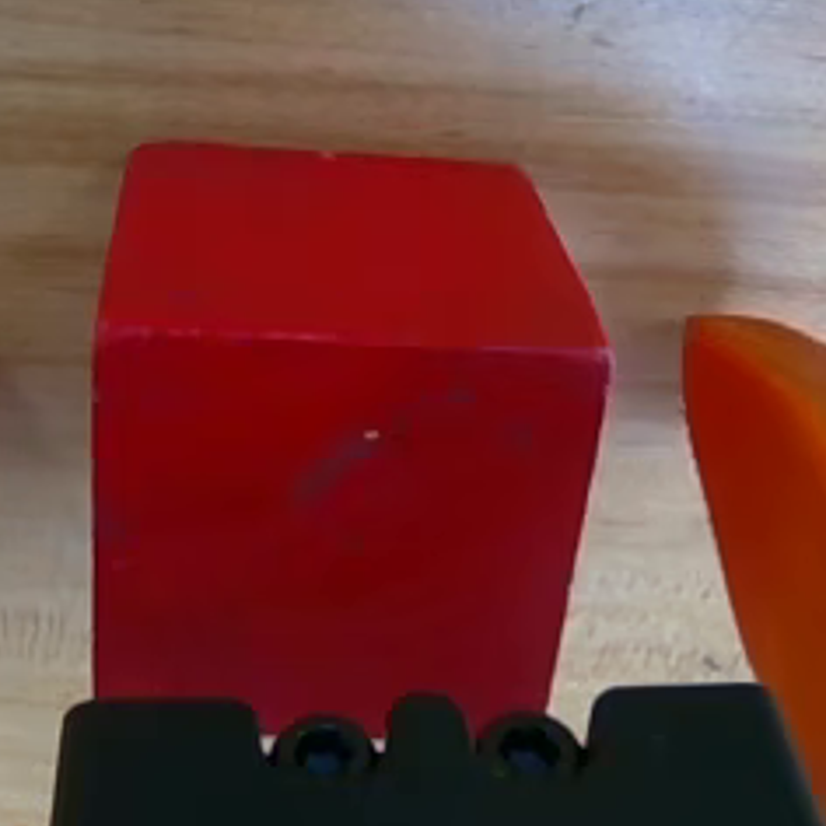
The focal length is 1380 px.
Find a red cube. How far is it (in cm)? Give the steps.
Pixel: (348, 344)
Opposite edges: (97, 427), (593, 460)
Apparent size = sqrt((593 - 97)^2 + (460 - 427)^2) = 497 px
True size ≈ 3.8 cm
Distance from the camera = focal length * true size / apparent size = 1380 * 3.8 / 497 = 10.6 cm
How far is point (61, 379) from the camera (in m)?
0.15
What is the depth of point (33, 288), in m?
0.15
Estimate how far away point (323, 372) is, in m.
0.10
